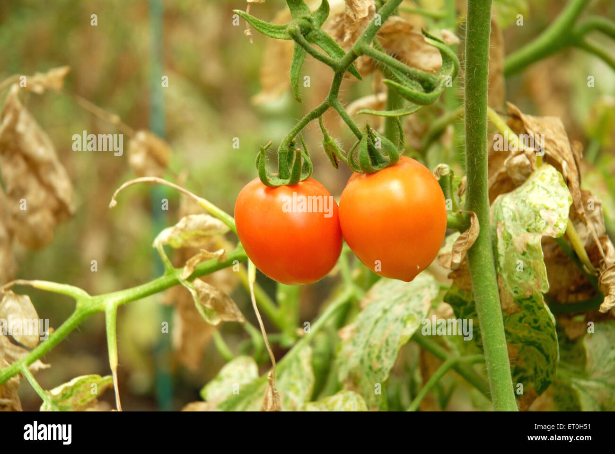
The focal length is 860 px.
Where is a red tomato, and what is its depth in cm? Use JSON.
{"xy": [395, 219], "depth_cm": 28.1}
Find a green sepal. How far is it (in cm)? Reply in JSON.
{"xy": [266, 26], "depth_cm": 28.3}
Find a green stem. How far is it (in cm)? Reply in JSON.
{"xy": [113, 345], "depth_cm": 33.8}
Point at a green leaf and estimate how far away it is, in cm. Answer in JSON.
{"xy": [524, 277], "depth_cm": 31.3}
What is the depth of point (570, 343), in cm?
38.4
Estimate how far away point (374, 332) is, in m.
0.373
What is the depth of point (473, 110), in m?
0.298
